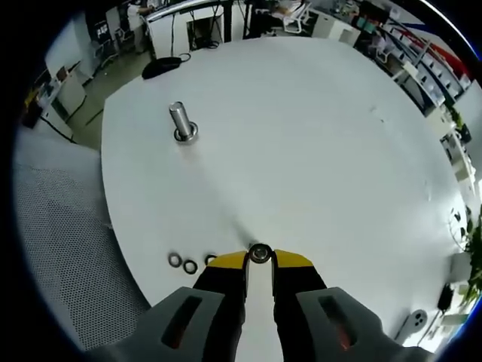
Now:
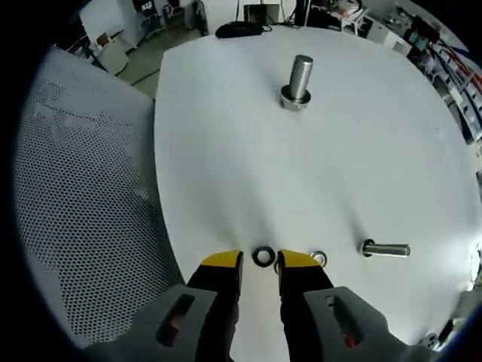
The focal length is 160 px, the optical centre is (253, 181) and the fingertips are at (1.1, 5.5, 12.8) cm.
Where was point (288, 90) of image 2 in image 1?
[179, 131]
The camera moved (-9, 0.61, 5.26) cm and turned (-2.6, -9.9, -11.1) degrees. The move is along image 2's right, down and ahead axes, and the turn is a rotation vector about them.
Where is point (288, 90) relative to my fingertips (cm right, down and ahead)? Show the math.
Same point in image 1: (179, 131)
Lens distortion: too large to triangulate
Estimated depth ≈ 15.3 cm
Right of the camera ≈ 4.0 cm
Down from the camera ≈ -10.0 cm
From the fingertips = (right, down, depth) − fingertips = (4.0, -10.0, 15.3) − (1.1, 5.5, 12.8) = (2.9, -15.5, 2.5) cm
Would closing now pinch that exact spot? no
